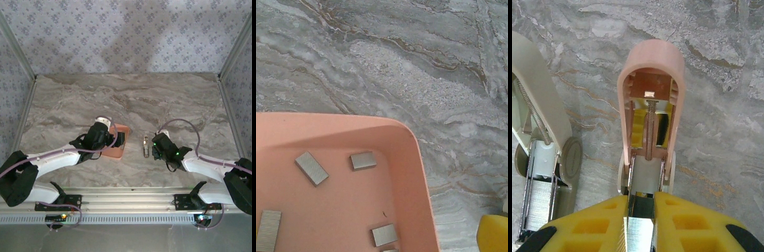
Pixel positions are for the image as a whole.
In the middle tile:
the salmon tray located at (x=316, y=128) left-right relation to gripper: left
wrist cam up-down from the tool axis to the salmon tray located at (x=316, y=128) (meters; positive means up): +0.003
